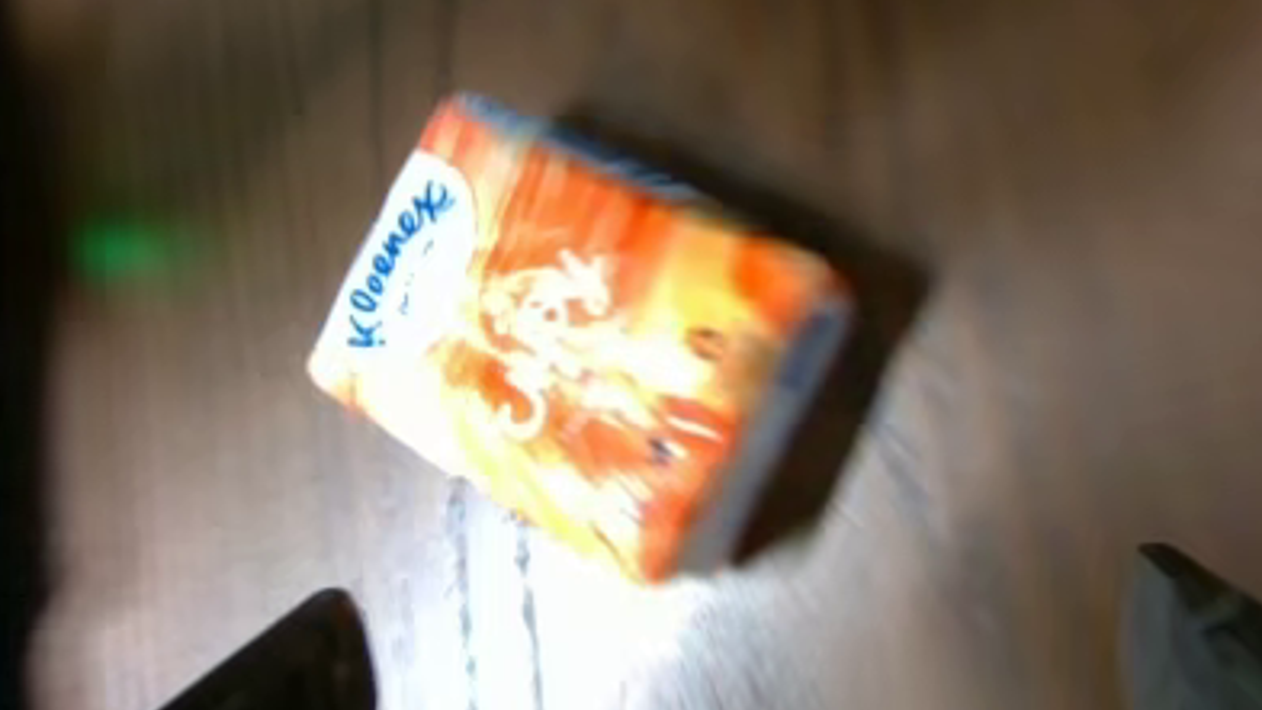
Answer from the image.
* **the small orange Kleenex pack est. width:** 7.5 cm
